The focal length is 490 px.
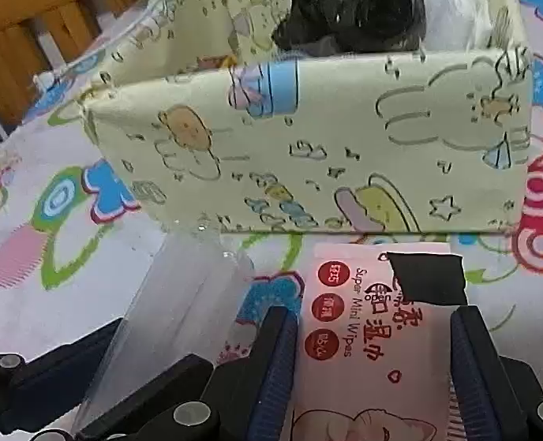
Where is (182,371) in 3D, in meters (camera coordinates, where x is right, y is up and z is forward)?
(-0.026, -0.042, 0.132)

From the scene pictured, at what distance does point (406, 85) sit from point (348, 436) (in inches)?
4.43

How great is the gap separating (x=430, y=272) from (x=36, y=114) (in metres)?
0.469

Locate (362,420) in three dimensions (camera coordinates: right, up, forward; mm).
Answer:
(20, -47, 105)

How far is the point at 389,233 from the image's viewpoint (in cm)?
22.7

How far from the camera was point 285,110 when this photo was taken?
17.8 cm

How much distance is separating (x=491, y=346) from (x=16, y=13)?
0.926m

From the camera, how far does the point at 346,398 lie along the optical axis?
10.9 cm

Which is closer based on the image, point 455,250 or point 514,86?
point 514,86

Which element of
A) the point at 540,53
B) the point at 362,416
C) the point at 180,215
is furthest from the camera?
the point at 540,53

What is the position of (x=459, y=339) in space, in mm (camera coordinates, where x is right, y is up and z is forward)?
(42, -28, 102)

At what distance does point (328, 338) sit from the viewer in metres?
0.119

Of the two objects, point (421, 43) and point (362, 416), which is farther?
point (421, 43)

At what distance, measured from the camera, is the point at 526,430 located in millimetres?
67

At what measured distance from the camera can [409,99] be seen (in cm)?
15.9

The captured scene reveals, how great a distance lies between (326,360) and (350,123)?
0.093m

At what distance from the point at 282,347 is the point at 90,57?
52.3 cm

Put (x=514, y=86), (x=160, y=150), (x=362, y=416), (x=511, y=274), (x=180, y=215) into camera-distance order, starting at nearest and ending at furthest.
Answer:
(x=362, y=416), (x=514, y=86), (x=511, y=274), (x=160, y=150), (x=180, y=215)

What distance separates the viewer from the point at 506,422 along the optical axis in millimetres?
70

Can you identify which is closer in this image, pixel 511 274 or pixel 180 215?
pixel 511 274

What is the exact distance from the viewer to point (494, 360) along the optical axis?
0.290 feet

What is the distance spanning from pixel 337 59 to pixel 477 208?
0.089 metres

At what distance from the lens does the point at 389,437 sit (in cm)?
10.2
